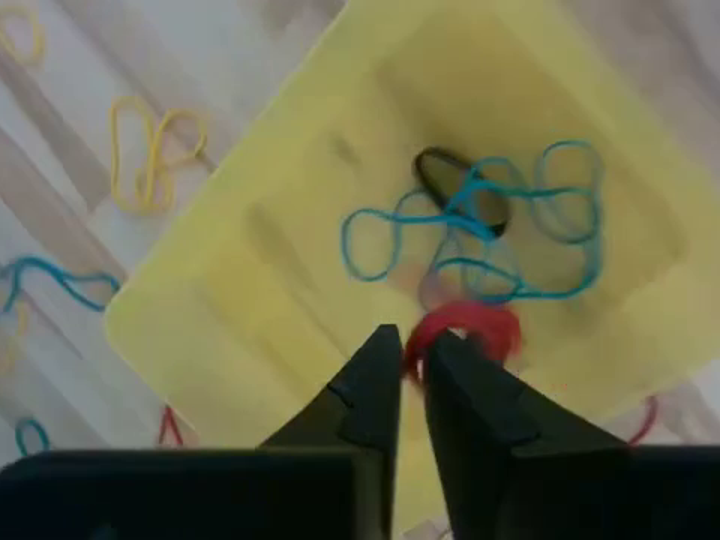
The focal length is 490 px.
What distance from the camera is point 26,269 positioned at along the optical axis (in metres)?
0.356

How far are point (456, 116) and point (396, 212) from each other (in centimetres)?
5.7

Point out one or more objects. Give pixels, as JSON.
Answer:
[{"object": "red rubber band", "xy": [473, 327]}]

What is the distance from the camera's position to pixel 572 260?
0.238 meters

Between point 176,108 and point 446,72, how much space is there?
15.5 centimetres

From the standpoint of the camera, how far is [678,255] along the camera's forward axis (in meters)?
0.224

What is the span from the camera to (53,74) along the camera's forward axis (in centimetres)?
30.1

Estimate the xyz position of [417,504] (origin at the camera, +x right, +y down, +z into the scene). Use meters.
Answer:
(0.031, 0.123, 0.255)

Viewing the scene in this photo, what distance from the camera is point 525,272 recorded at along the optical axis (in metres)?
0.247

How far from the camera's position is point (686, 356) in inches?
9.31

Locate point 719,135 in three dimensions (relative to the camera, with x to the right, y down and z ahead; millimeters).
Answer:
(156, -58, 206)

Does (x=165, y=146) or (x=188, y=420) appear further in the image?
(x=165, y=146)

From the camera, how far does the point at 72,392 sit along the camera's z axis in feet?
1.249

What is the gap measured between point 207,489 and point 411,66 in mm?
234

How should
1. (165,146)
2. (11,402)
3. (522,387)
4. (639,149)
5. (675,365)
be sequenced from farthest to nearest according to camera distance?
1. (11,402)
2. (165,146)
3. (675,365)
4. (639,149)
5. (522,387)

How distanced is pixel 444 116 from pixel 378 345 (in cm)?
17.3

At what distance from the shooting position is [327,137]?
259 millimetres

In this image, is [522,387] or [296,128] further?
[296,128]
